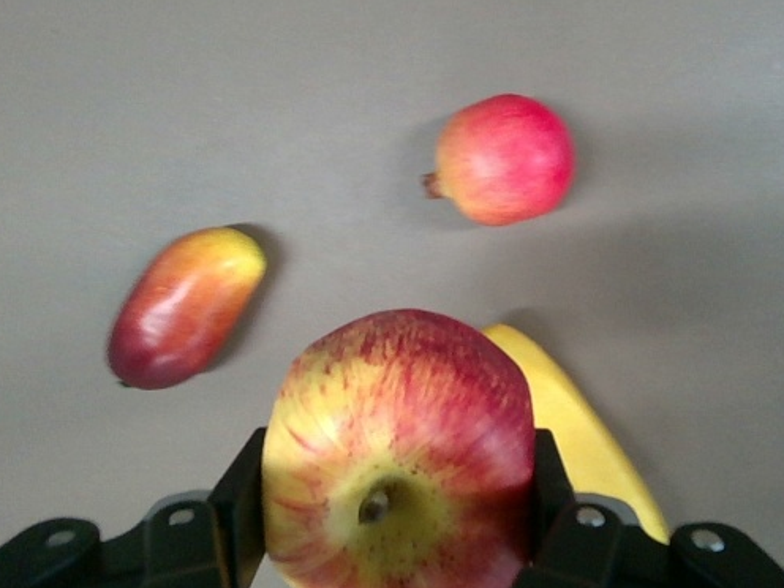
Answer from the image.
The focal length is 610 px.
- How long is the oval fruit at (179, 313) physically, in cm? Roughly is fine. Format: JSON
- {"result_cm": 12}
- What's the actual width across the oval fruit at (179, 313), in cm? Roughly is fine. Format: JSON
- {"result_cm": 6}
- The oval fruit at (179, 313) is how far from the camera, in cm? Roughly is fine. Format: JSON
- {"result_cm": 36}
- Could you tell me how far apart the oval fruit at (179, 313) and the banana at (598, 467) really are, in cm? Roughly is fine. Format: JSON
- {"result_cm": 27}
